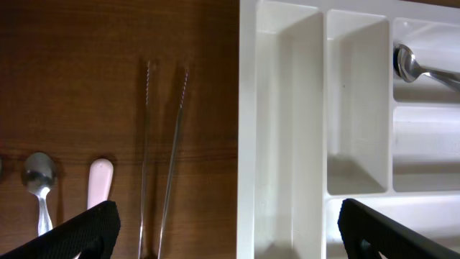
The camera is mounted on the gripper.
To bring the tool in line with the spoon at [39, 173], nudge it left.
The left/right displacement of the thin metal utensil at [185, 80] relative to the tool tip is 5.0 centimetres left.
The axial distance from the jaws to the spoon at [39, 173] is 11.7 centimetres.
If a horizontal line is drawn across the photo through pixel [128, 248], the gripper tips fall above it.
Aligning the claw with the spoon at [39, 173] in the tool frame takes 19.0 centimetres left and 6.8 centimetres down.
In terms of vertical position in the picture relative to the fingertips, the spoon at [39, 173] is further up.
